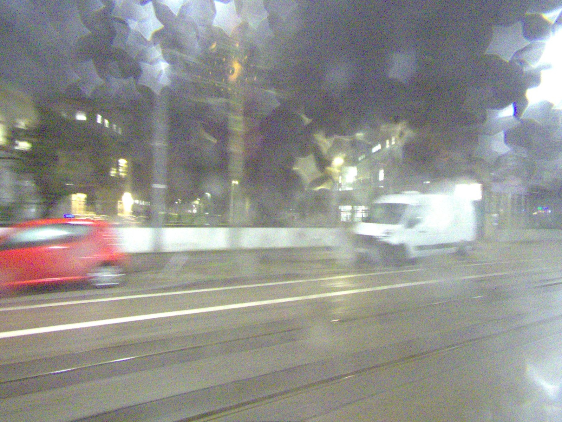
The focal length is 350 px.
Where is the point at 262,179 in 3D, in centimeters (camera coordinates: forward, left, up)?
(2705, 145, 237)

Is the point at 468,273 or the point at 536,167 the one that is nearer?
the point at 468,273

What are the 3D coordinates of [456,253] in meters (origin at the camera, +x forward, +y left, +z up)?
(13.59, -6.84, -1.59)

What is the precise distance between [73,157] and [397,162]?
5870cm

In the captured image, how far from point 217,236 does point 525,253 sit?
45.8ft

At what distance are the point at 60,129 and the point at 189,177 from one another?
10150mm

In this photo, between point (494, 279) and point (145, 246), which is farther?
point (145, 246)

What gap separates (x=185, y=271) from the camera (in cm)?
893

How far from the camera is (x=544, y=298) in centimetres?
662

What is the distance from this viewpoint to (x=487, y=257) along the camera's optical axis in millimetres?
14431

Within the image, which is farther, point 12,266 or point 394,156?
point 394,156

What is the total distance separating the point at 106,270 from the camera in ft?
24.0

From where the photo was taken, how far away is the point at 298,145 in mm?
26493

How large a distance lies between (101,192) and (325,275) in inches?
482

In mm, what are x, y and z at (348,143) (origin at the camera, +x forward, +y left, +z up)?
(26193, -5117, 4894)

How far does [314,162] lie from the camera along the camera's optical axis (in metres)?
22.9

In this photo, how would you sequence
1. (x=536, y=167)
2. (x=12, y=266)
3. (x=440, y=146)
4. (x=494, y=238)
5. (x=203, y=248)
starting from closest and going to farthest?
1. (x=12, y=266)
2. (x=203, y=248)
3. (x=494, y=238)
4. (x=536, y=167)
5. (x=440, y=146)

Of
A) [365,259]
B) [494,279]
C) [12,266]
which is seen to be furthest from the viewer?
[365,259]

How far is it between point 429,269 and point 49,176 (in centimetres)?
1513

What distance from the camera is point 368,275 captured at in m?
9.22

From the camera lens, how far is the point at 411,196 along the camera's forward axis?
12.2m

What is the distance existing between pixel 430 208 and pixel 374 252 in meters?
2.86

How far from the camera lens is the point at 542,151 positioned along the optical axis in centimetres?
4346
